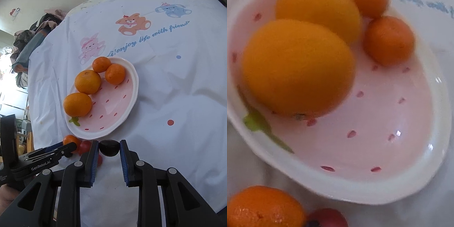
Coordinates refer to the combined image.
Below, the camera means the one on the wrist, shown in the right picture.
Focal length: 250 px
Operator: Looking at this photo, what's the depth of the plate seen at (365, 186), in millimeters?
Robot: 148mm.
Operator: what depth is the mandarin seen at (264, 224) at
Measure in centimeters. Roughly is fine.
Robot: 10cm.
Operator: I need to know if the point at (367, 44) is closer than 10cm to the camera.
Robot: No.
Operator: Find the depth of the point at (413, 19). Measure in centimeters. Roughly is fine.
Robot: 28cm.
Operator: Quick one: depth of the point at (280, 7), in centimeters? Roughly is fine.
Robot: 16cm.
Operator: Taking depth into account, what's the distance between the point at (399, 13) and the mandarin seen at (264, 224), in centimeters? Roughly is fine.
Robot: 22cm.
